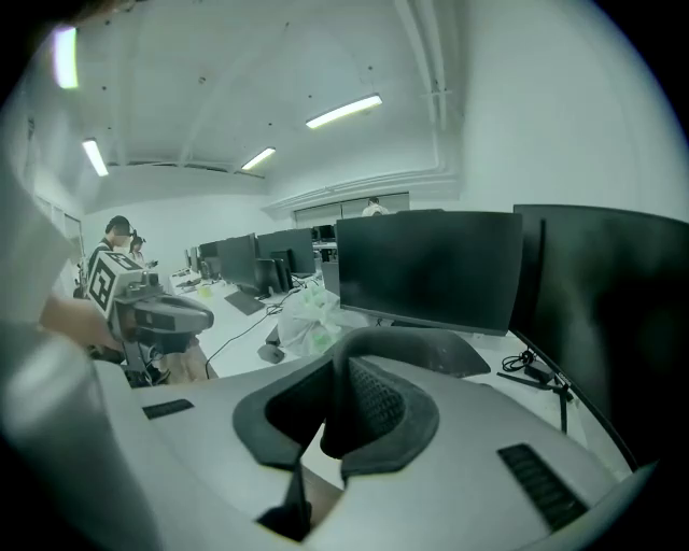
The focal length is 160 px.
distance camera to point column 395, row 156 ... 2.61m
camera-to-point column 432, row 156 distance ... 2.29m
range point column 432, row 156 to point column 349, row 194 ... 1.90m
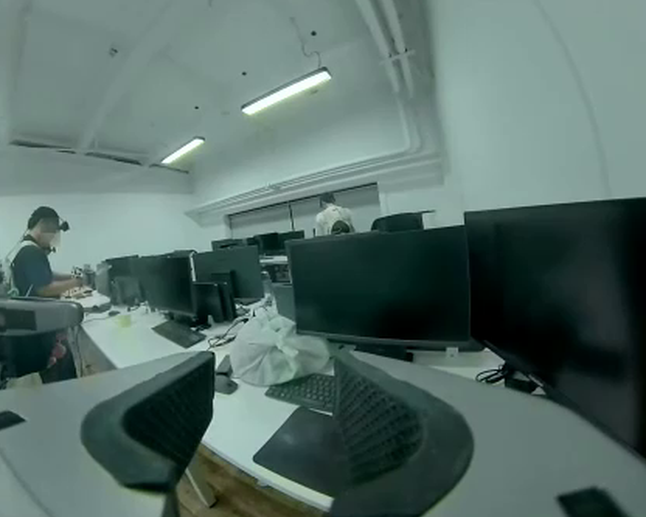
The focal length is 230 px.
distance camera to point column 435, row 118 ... 2.88m
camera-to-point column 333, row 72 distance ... 2.67m
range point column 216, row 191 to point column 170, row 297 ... 4.01m
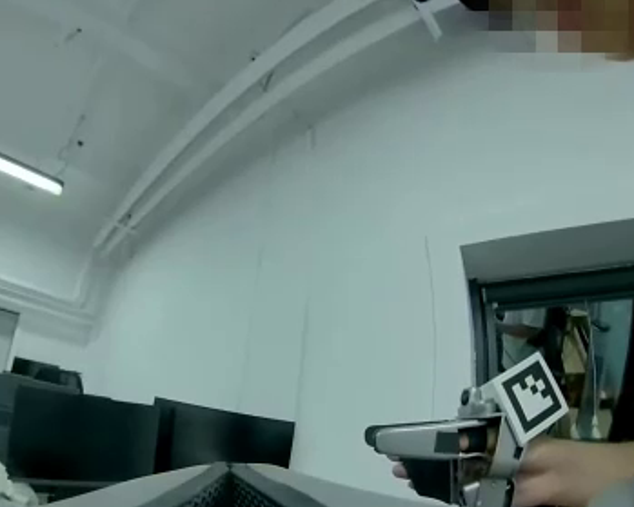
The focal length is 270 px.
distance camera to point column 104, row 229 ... 2.52m
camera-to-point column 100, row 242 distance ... 2.71m
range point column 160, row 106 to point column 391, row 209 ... 2.15m
